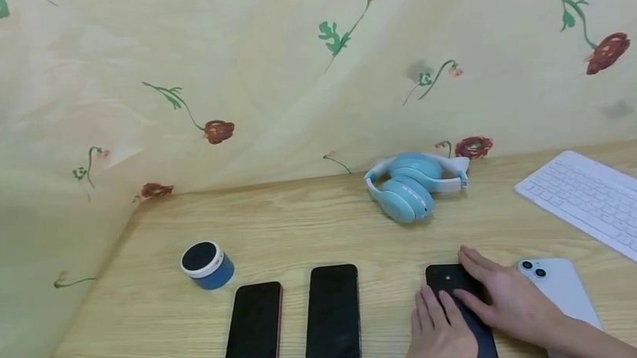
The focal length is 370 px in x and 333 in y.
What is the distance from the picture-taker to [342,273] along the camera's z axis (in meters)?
0.546

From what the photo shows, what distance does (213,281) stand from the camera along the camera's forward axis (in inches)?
23.37

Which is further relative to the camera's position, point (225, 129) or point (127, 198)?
point (127, 198)

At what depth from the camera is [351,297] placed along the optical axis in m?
0.513

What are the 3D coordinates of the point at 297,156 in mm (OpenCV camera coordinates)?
(-38, -48, 690)

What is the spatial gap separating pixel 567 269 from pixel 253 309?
0.435 m

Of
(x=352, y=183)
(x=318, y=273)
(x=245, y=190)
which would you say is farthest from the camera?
(x=245, y=190)

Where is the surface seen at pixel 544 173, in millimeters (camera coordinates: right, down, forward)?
(381, -11, 595)

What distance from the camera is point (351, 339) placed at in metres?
0.477

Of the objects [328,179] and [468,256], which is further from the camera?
[328,179]

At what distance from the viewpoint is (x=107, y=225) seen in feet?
2.240

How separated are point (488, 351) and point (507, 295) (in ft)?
0.255

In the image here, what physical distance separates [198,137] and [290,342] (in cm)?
39.6

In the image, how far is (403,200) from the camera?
55.6 cm

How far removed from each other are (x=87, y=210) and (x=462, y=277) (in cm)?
59.0

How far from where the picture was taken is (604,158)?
591 mm

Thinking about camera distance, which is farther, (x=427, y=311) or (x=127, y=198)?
(x=127, y=198)

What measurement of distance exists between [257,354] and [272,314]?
0.058 meters

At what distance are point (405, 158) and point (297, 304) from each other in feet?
1.011

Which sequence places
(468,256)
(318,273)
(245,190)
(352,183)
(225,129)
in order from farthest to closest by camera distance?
1. (245,190)
2. (352,183)
3. (225,129)
4. (318,273)
5. (468,256)

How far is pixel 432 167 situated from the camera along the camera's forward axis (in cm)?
60.3

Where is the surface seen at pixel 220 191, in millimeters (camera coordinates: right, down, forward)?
(-202, 27, 789)

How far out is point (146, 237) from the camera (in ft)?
2.337
